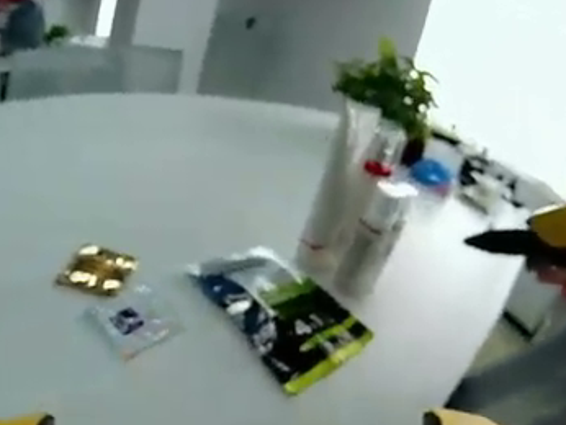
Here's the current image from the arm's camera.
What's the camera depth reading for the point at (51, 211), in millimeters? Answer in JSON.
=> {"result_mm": 339}
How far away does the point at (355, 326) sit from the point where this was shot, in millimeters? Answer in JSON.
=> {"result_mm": 312}
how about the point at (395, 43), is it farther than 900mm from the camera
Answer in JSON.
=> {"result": true}
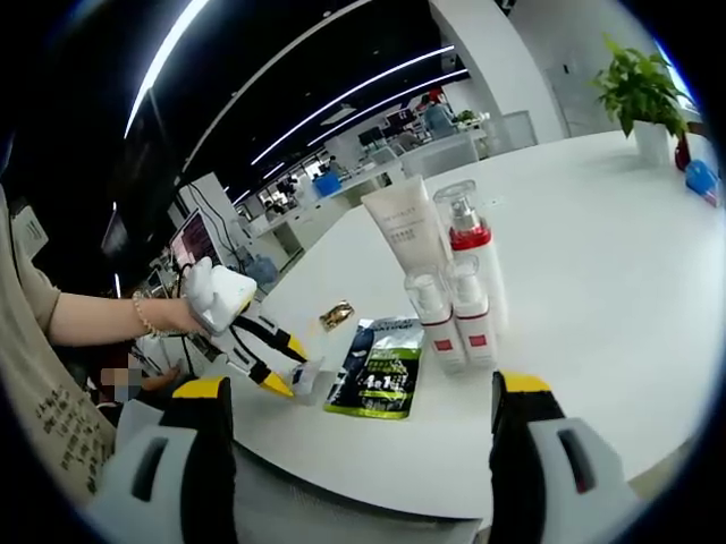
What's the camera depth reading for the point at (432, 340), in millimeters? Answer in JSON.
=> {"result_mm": 199}
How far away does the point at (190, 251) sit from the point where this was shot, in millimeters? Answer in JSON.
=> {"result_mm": 683}
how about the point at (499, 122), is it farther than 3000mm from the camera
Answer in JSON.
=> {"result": false}
